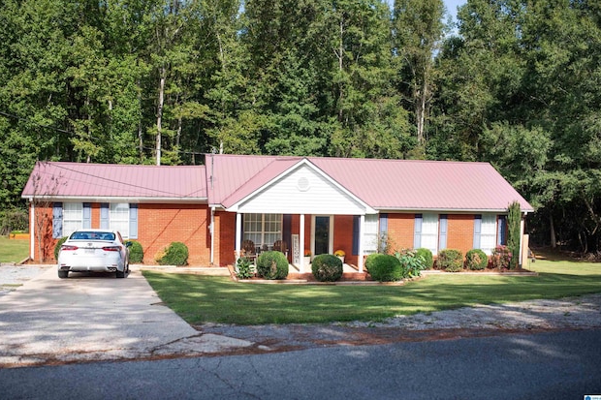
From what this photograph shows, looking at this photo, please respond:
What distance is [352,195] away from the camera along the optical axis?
24.0 m

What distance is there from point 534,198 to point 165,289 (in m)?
23.9

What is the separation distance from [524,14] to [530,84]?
17.2 m

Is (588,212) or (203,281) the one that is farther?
(588,212)

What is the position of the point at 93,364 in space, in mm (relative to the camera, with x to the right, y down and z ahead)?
(-2398, 1909, 7405)

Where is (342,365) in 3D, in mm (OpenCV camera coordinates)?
(501, 1969, 7601)

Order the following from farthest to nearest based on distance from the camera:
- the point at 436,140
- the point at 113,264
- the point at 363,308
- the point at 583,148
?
the point at 436,140 → the point at 583,148 → the point at 113,264 → the point at 363,308

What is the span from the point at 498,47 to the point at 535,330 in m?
46.6

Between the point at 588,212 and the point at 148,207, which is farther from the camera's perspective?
the point at 588,212

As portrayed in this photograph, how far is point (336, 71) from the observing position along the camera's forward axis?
140 ft

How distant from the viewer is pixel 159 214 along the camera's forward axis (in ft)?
87.1

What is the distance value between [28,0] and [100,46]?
4.68m

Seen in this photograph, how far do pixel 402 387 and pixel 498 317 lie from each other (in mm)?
4956

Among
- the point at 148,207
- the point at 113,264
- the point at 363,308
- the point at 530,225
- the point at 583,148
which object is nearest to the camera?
the point at 363,308

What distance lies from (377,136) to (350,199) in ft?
66.9

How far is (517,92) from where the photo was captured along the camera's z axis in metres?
39.2

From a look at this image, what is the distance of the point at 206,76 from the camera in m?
43.5

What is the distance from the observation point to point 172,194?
1047 inches

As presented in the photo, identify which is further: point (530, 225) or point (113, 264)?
point (530, 225)

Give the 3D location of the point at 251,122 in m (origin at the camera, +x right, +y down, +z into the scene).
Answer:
(-3.18, -5.03, 41.44)

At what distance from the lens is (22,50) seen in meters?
36.0

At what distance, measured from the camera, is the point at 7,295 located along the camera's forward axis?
14447mm

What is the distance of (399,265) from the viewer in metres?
23.3
